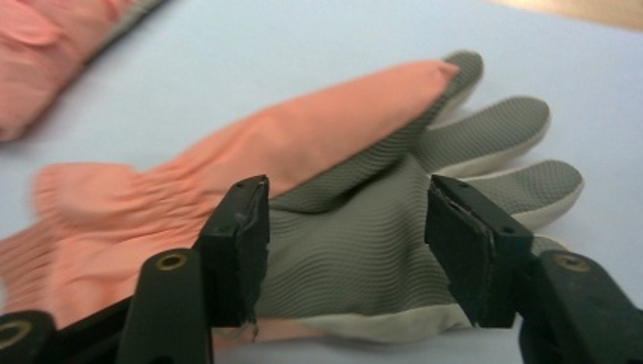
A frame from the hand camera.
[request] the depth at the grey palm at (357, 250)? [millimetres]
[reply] About 94 mm from the camera.
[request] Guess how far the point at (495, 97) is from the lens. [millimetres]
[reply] Approximately 188 mm.
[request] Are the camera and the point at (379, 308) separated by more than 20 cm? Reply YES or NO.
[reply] NO
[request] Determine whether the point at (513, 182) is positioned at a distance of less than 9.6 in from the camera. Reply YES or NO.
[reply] YES
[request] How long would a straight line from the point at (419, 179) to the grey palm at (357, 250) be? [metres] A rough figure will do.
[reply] roughly 0.04 m
